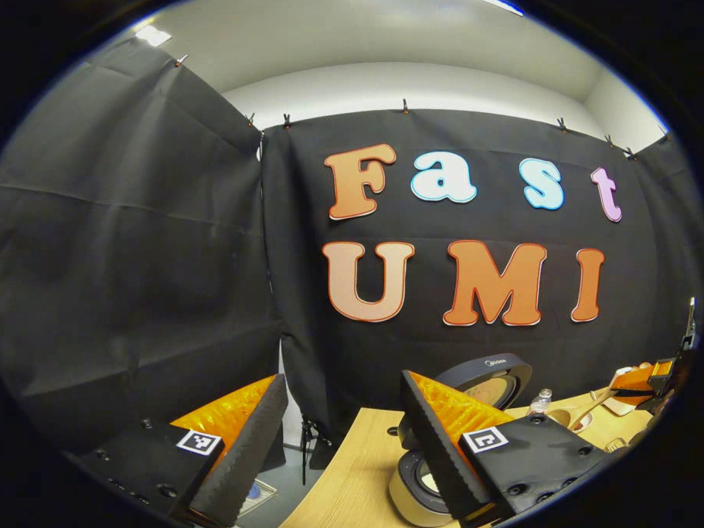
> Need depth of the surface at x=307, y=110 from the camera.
38.1 inches
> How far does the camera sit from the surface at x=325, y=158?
36.1 inches
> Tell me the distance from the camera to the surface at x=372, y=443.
21.6 inches
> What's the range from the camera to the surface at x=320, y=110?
37.7 inches
